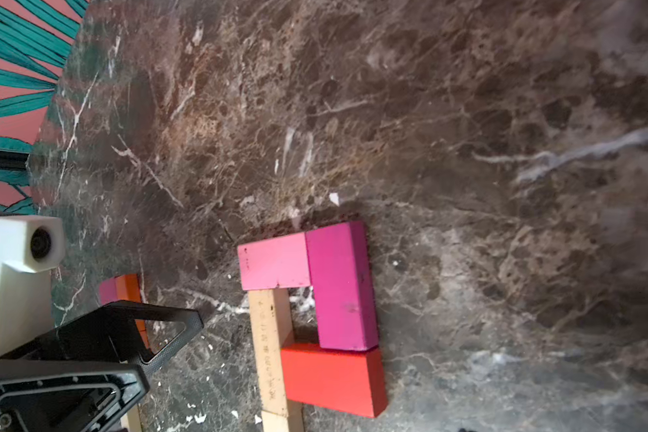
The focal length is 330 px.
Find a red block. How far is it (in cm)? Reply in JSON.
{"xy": [333, 379], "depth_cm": 17.5}
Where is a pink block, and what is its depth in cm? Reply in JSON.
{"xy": [339, 265], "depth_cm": 16.6}
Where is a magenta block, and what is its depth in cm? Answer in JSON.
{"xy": [108, 287], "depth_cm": 39.6}
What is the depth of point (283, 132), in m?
0.204
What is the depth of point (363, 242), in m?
0.165
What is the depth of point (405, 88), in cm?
15.1
